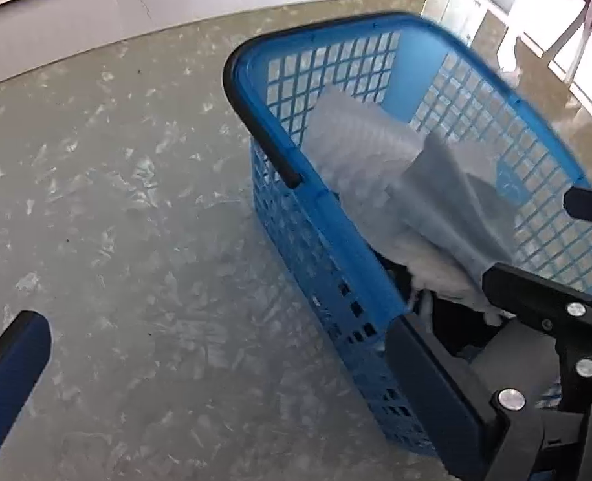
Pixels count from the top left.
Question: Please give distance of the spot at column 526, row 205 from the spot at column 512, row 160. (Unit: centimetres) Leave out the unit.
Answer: 3.2

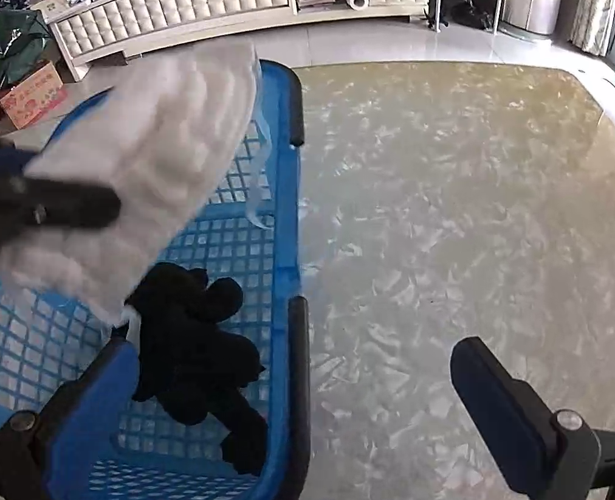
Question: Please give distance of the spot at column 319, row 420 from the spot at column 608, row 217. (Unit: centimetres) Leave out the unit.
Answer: 32.7

